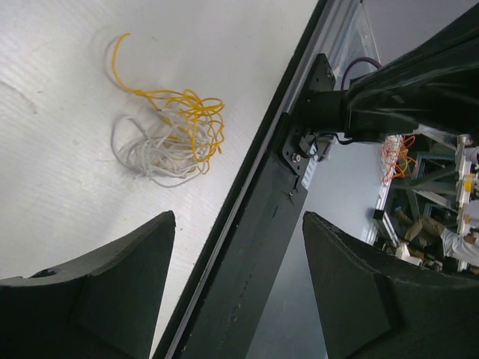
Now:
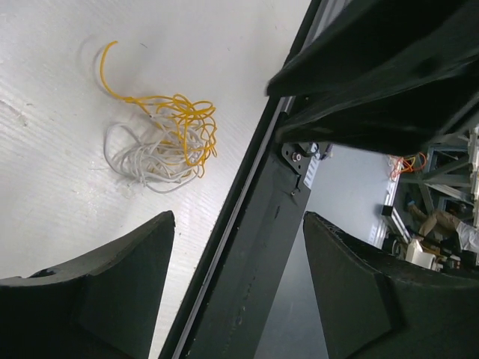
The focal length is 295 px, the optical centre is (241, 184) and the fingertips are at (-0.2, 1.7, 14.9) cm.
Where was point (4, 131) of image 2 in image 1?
[14, 118]
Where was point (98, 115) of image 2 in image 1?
[107, 107]
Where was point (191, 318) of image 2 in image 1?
[187, 313]
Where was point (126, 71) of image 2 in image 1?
[137, 64]
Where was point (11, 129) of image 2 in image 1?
[21, 116]
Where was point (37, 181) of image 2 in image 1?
[44, 170]
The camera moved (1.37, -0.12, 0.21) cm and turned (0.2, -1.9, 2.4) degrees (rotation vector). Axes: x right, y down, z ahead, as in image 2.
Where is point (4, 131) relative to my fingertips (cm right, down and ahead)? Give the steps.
Same point in image 1: (14, 118)
Lens distortion: small
Without the rotation = (14, 118) rotated by (-0.2, 1.9, -2.4) degrees = (27, 130)
Shift in x = 27 − 4 = 23 px
Pixels from centre = 27 − 241 = -214 px
Depth = (focal length × move right − pixels from centre × move ahead) ÷ shift = (295 × 1.37 − (-214) × 0.21) ÷ 23 = (404.15 − (-44.94)) ÷ 23 = 449.09 ÷ 23 = 19.5 cm
Right of the camera ≈ -15.9 cm
Down from the camera ≈ -3.6 cm
From the fingertips = (right, down, depth) − fingertips = (-15.9, -3.6, 19.5) − (-0.2, 1.7, 14.9) = (-15.7, -5.3, 4.6) cm
Between the fingers? no
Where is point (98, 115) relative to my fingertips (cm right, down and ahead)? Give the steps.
Same point in image 1: (107, 107)
Lens distortion: small
Without the rotation = (107, 107) rotated by (-0.2, 1.9, -2.4) degrees = (116, 115)
Shift in x = 116 − 98 = 18 px
Pixels from centre = 116 − 241 = -125 px
Depth = (focal length × move right − pixels from centre × move ahead) ÷ shift = (295 × 1.37 − (-125) × 0.21) ÷ 18 = (404.15 − (-26.25)) ÷ 18 = 430.4 ÷ 18 = 23.9 cm
Right of the camera = (x − centre x) × depth ÷ focal length = (98 − 241) × 23.9 ÷ 295 = -11.6 cm
Down from the camera = (y − centre y) × depth ÷ focal length = (115 − 184) × 23.9 ÷ 295 = -5.6 cm
From the fingertips = (right, down, depth) − fingertips = (-11.6, -5.6, 23.9) − (-0.2, 1.7, 14.9) = (-11.4, -7.3, 9.0) cm
Between the fingers? no
